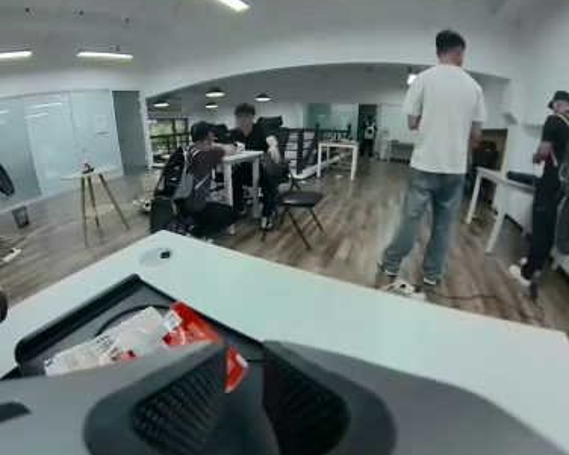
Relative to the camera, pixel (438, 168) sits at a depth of 127.2 centimeters.
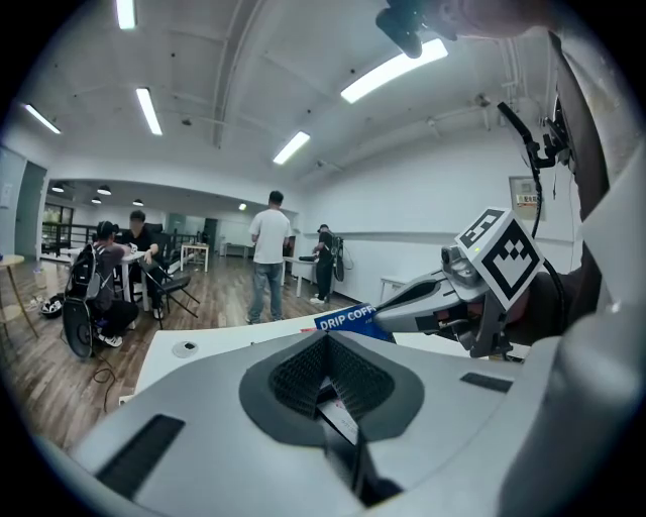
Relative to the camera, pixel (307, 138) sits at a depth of 210.2 centimeters.
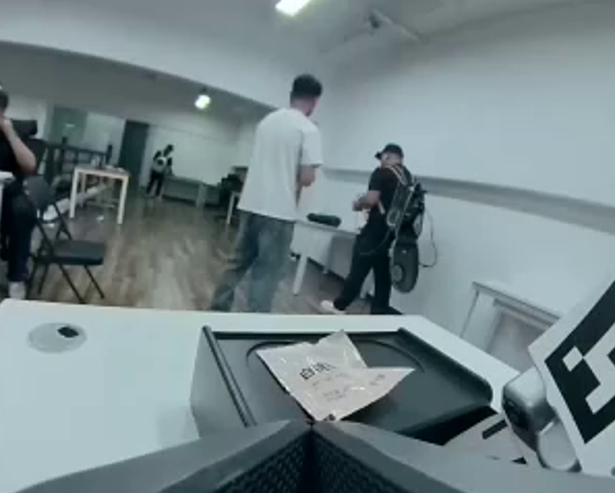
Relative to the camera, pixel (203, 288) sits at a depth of 256.1 centimeters.
